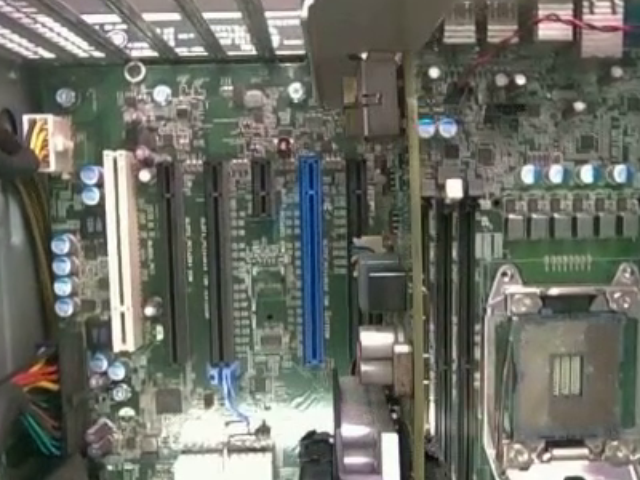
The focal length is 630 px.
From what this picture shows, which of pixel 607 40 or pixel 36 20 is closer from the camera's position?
pixel 36 20

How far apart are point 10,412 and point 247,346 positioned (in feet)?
0.322

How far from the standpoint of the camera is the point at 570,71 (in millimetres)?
277

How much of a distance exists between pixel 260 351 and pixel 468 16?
6.64 inches

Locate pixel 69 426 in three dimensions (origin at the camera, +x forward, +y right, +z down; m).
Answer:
(0.265, -0.106, 0.079)

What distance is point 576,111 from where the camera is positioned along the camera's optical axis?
0.272 metres

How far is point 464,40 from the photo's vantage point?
0.260 m

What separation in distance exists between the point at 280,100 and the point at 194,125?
0.129 feet

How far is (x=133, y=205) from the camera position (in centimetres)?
27.5

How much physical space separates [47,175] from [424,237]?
0.168 meters

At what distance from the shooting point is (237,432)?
0.932 feet

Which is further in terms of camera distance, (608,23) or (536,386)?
(536,386)

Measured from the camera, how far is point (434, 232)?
0.918ft

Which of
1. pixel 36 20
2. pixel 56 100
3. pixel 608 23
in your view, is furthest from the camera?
pixel 56 100

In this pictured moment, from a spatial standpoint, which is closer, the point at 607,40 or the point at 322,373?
the point at 607,40

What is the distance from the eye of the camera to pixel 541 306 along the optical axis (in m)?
0.281

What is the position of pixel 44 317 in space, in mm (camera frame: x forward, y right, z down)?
(283, -123, 35)

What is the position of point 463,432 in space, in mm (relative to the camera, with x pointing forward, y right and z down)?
(284, 66, 89)

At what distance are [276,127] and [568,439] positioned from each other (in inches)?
7.69

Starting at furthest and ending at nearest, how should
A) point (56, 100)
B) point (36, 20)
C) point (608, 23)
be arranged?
point (56, 100)
point (608, 23)
point (36, 20)

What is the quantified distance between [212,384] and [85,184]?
0.104m

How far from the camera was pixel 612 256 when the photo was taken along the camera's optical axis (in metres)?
0.282

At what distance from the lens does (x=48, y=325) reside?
28.2 centimetres
